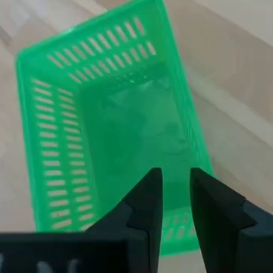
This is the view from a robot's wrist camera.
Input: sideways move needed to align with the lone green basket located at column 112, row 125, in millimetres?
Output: left 46
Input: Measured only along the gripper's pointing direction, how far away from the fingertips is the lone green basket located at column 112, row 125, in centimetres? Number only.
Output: 9.3
